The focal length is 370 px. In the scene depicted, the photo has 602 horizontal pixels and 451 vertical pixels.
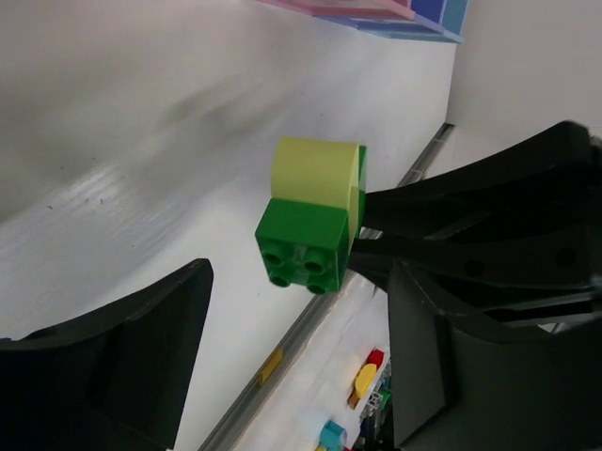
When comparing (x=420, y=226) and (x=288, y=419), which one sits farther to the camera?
(x=288, y=419)

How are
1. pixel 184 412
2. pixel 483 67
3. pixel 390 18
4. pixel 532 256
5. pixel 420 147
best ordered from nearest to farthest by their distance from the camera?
pixel 532 256
pixel 390 18
pixel 184 412
pixel 420 147
pixel 483 67

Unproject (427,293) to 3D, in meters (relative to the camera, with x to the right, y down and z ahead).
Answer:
(0.036, 0.018, 0.104)

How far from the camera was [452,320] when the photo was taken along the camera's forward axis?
0.261 feet

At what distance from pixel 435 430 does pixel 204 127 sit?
0.607 ft

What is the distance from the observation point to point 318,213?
0.454ft

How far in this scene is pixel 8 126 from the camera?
133mm

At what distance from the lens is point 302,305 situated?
396 mm

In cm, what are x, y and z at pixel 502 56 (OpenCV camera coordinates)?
(34.9, -29.8, 63.2)

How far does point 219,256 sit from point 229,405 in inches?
6.13

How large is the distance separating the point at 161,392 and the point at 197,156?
0.463 ft

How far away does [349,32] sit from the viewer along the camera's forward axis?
12.24 inches

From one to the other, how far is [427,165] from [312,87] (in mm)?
409

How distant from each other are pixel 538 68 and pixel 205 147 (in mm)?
645

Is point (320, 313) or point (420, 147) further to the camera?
point (420, 147)

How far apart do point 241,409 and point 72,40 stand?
324 millimetres

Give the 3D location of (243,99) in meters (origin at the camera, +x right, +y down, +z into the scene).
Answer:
(-0.036, -0.081, 0.229)

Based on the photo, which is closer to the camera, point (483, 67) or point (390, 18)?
point (390, 18)

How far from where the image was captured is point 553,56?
593mm

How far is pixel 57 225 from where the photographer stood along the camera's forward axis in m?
0.157

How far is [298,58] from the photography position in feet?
0.864

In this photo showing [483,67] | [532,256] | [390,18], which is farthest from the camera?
[483,67]

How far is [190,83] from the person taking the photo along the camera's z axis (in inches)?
7.59
